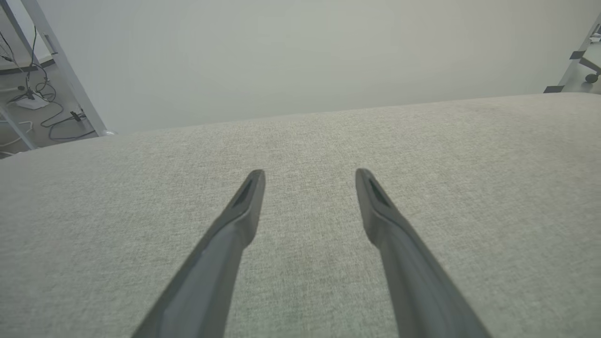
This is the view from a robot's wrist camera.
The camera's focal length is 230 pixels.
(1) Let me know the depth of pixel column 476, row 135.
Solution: Approx. 0.245 m
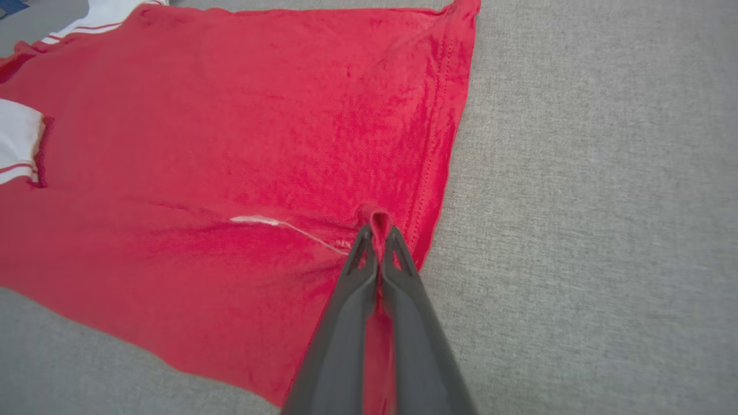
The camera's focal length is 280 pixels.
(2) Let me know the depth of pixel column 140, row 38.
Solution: Approx. 0.233 m
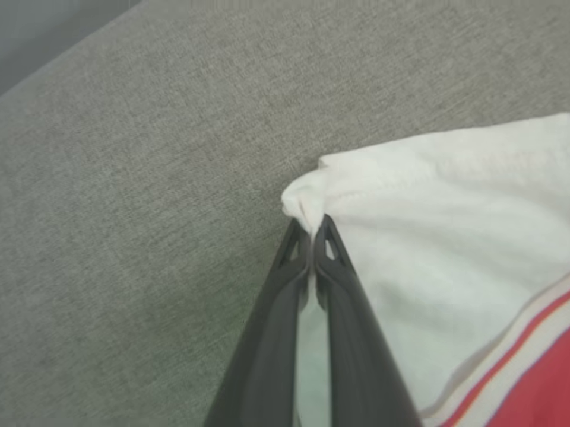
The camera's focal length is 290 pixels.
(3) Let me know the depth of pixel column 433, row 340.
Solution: Approx. 0.108 m
